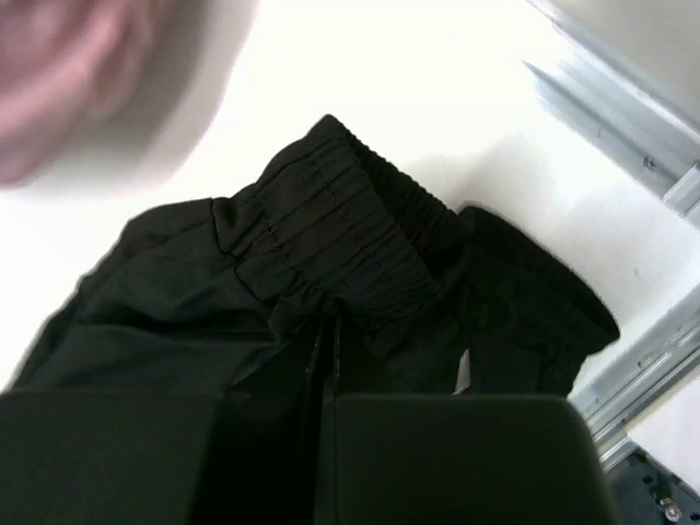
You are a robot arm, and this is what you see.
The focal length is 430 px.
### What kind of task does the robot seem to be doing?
Handling clothes

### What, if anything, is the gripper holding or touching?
Apparently some dark fabric

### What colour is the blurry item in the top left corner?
Pink

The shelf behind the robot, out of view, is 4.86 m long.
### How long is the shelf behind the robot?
4.86 m

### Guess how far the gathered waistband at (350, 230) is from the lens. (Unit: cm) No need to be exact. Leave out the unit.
13

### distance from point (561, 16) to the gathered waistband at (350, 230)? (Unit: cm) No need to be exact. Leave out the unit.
22

